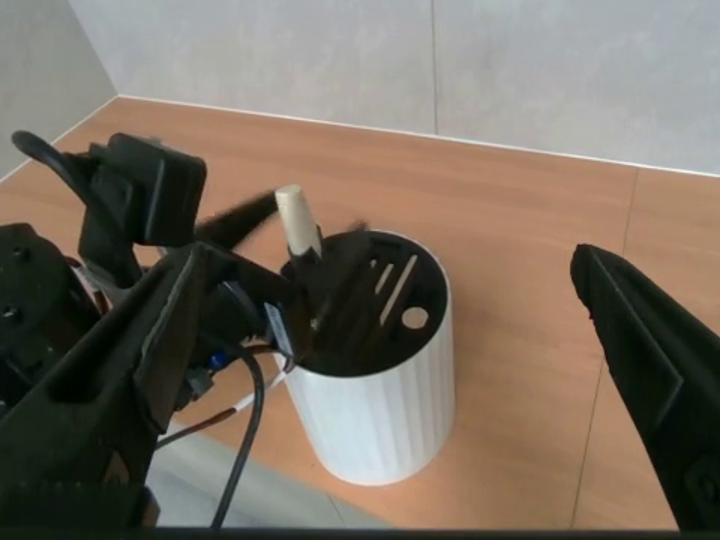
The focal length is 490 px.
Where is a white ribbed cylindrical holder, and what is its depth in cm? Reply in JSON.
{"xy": [377, 417], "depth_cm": 38.7}
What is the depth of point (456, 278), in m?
0.645
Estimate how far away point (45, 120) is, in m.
0.967
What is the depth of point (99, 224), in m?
0.258
